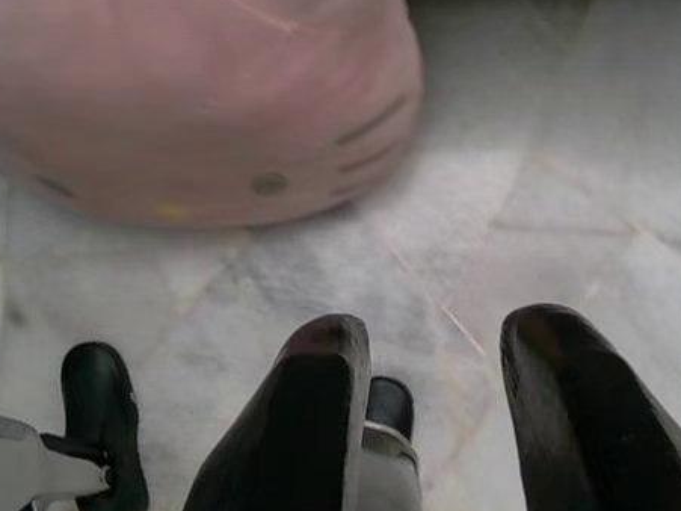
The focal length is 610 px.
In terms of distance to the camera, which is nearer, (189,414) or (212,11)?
(212,11)

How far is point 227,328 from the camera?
653 millimetres

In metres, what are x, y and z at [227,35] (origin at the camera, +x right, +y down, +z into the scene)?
(-0.071, -0.138, 0.396)

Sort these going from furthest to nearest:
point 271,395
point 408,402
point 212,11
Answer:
point 408,402 → point 212,11 → point 271,395

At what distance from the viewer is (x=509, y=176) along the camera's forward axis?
63.3 centimetres

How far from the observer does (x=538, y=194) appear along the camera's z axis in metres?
0.63

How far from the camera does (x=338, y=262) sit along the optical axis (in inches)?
25.39

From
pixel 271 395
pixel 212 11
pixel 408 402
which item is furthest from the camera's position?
pixel 408 402

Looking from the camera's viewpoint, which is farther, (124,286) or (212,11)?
(124,286)

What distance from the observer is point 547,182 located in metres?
0.63

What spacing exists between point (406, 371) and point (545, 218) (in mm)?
214

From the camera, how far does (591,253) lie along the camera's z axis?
612 millimetres

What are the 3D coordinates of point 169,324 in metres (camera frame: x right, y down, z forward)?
(-0.180, 0.073, 0.662)

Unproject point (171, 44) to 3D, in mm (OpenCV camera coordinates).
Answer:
(-107, -133, 401)

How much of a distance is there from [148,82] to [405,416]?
37.4 cm

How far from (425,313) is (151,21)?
1.219 ft

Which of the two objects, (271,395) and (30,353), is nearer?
(271,395)

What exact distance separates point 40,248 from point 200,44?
0.40 meters

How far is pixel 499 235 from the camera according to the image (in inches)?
24.68

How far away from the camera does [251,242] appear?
0.66m

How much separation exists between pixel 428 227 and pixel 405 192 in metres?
0.04

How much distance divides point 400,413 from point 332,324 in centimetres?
51.8

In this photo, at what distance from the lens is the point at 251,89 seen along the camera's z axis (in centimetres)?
42.4
